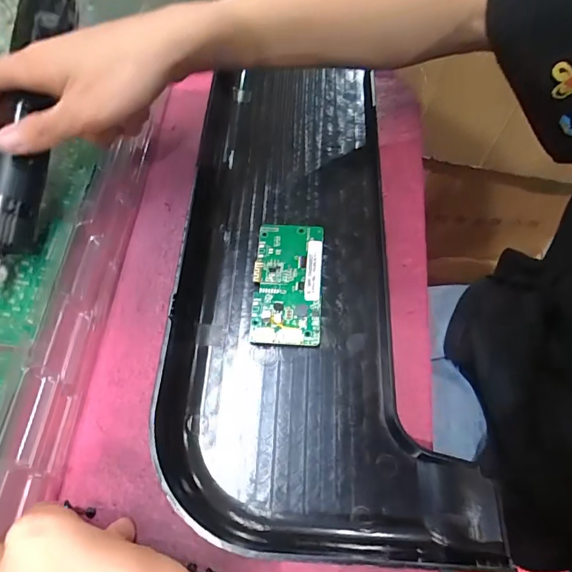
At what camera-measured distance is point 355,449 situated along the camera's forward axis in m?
0.26

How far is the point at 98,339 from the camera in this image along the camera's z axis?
0.30 meters

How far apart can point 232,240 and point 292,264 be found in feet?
0.17

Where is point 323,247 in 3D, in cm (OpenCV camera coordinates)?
(2.8, -2.9, 32.0)

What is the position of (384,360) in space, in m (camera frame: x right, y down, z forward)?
(0.065, 0.049, 0.281)

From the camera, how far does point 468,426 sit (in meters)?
0.42

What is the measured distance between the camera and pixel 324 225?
1.078 feet

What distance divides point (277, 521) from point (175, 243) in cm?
20.9

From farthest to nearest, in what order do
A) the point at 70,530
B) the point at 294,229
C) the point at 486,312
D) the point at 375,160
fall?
1. the point at 486,312
2. the point at 375,160
3. the point at 294,229
4. the point at 70,530

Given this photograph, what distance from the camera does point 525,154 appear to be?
573 millimetres

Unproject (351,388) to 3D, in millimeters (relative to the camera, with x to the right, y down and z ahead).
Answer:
(42, 66, 274)

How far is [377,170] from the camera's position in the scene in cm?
35.7

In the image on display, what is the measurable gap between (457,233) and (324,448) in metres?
0.69

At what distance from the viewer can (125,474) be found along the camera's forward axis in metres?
0.26

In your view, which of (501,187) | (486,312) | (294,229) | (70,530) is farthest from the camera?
(501,187)

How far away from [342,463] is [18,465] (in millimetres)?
181

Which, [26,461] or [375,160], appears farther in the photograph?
[375,160]

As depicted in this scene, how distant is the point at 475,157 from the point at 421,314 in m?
0.42

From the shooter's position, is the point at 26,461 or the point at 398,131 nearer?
the point at 26,461

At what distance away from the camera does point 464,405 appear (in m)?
0.43

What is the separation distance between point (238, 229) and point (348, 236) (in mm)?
86

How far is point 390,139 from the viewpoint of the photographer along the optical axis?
0.38 m

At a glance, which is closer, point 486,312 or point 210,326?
point 210,326
